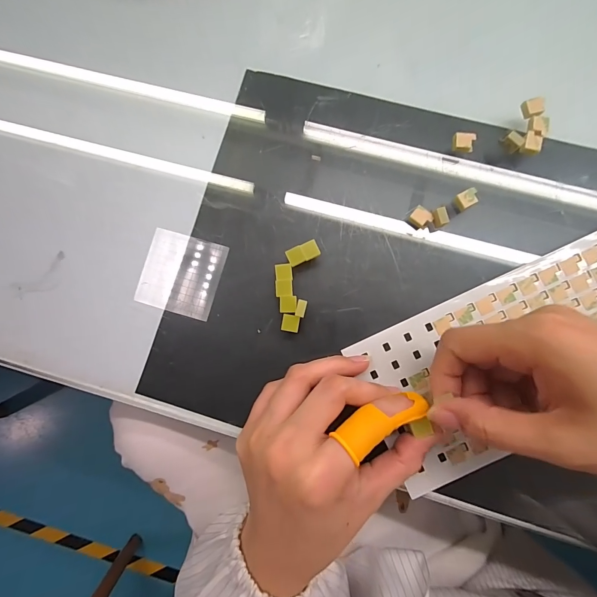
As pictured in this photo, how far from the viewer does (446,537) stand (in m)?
0.30

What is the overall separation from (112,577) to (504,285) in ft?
3.68

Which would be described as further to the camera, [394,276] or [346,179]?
[346,179]

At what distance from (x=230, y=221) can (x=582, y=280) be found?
31.40 inches

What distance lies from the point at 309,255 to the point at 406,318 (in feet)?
0.24

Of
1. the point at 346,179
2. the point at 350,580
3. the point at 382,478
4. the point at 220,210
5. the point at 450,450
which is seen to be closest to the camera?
the point at 382,478

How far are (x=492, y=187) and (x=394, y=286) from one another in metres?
0.91

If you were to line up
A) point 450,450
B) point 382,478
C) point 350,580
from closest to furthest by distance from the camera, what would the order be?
point 382,478, point 450,450, point 350,580

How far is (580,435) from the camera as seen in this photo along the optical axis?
0.13 metres

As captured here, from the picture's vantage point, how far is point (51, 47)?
3.512 ft

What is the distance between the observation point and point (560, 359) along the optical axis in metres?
0.13

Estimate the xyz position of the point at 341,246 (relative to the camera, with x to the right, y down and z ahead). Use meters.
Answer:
(0.028, -0.034, 0.211)

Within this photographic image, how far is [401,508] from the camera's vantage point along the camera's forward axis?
287 mm

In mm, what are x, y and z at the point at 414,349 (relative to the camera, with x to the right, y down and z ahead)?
(72, 31, 203)

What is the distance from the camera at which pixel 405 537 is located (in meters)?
0.28

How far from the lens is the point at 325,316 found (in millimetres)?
209

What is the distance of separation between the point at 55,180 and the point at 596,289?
1.27 metres

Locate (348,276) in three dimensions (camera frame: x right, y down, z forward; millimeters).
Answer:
(32, -14, 210)

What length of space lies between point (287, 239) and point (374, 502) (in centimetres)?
79.3

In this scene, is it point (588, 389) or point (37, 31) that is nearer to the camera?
point (588, 389)

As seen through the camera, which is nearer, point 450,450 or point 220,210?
point 450,450

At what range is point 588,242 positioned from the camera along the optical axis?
20.6 centimetres

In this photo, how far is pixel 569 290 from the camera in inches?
8.06
